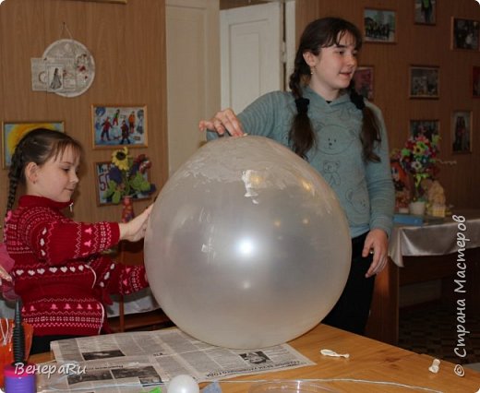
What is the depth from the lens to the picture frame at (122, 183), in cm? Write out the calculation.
Edges: (97, 194), (154, 185)
True size across the view ≈ 29.6 cm
Apparent size = √((154 - 97)² + (194 - 185)²) = 58 px
Focal length ≈ 710 px
Depth = focal length × true size / apparent size = 710 × 29.6 / 58 = 362.3 cm
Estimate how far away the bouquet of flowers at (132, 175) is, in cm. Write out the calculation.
Edges: (123, 147), (123, 199)
True size across the view ≈ 26.7 cm
Apparent size = 199 - 147 = 52 px
Depth = focal length × true size / apparent size = 710 × 26.7 / 52 = 364.6 cm
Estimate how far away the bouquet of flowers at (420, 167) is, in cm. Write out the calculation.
Edges: (416, 135), (418, 199)
True size across the view ≈ 38.6 cm
Apparent size = √((418 - 416)² + (199 - 135)²) = 64 px
Depth = focal length × true size / apparent size = 710 × 38.6 / 64 = 428.2 cm
